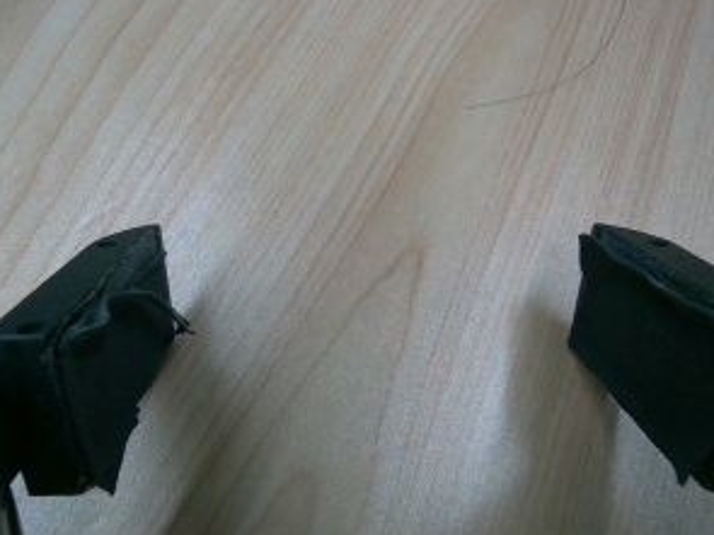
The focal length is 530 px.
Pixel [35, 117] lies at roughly 4.7 in from the camera.
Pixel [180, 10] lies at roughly 5.4 in from the camera.
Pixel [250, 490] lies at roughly 3.5 in from the camera.
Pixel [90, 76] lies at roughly 4.9 in from the camera.
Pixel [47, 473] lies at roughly 2.5 in from the camera.
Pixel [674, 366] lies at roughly 2.6 in from the camera.
